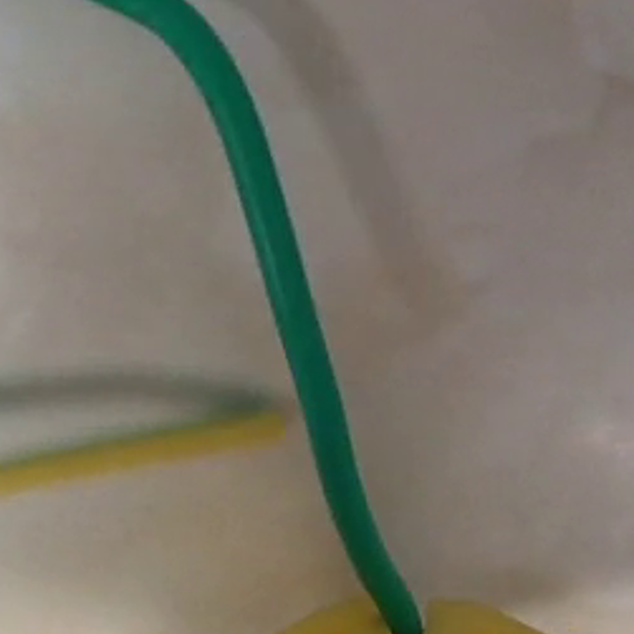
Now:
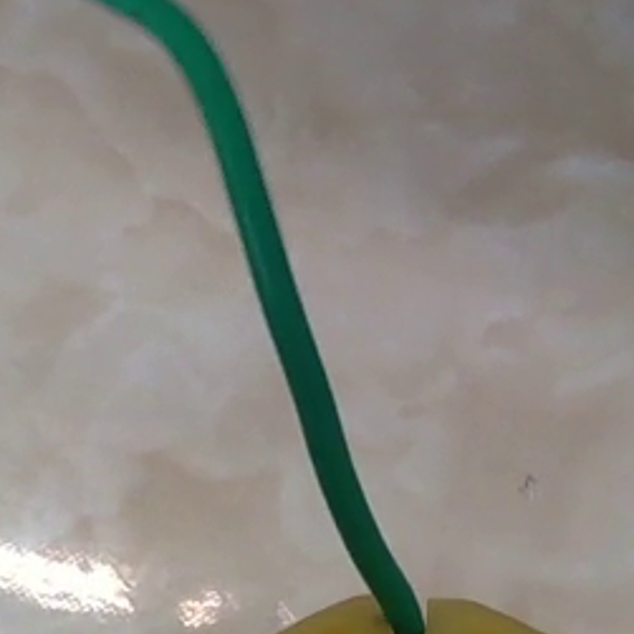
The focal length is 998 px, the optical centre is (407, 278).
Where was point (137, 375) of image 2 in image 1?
[509, 439]
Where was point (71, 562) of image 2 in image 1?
out of view
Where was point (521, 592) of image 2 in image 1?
out of view
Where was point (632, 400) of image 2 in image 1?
out of view
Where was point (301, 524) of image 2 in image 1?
out of view
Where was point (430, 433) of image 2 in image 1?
out of view
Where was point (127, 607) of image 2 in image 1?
out of view
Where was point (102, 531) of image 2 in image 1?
out of view
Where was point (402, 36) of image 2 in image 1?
out of view
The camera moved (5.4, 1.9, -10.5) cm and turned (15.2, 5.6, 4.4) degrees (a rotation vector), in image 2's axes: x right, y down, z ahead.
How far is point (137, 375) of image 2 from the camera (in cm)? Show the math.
Match in image 1: (509, 439)
Lens distortion: small
With the camera's turn undone = (509, 439) rotated by (-15.2, -5.6, -4.4) degrees = (439, 722)
Parallax in y = 722 − 375 = 347 px
Pixels from centre = 722 − 278 = 444 px
Depth = (focal length × move down − pixels from centre × move ahead) ÷ parallax = (998 × 1.9 − 444 × (-10.5)) ÷ 347 = (1896.2 − (-4662)) ÷ 347 = 6558.2 ÷ 347 = 18.9 cm
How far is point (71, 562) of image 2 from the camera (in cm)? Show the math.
Match in image 1: out of view, so can't triangulate
Depth by eye ≈ 19.3 cm
